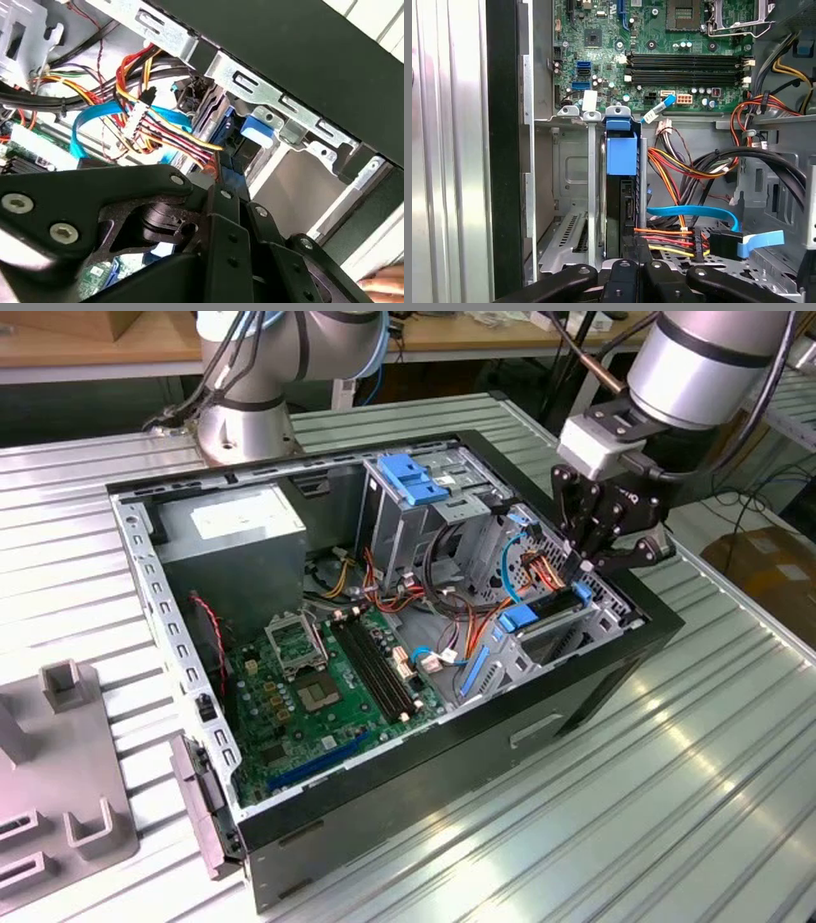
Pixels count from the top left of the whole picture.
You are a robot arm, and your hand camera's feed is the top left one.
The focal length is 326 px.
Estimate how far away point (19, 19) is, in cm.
22.6
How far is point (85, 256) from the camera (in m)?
0.069
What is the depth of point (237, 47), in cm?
13.5
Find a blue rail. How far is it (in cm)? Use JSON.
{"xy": [256, 131], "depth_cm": 16.0}
